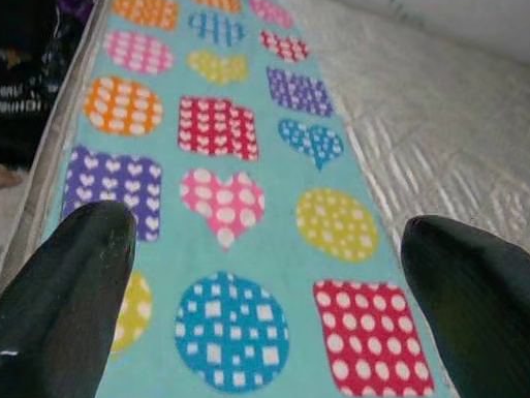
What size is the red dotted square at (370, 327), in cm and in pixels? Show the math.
True size ≈ 13.9 cm
Edge pixels: (361, 283), (386, 396)
Size in the image = √((386 - 361)² + (396 - 283)²) = 116 px
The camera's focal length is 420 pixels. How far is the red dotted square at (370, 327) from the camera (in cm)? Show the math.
Distance = focal length · true size / size in the image = 420 · 13.9 / 116 = 50.3 cm
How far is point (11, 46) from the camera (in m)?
1.004
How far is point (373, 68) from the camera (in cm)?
105.1
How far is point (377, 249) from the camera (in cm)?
60.3
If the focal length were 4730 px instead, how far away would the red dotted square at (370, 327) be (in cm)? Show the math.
Distance = focal length · true size / size in the image = 4730 · 13.9 / 116 = 566.8 cm
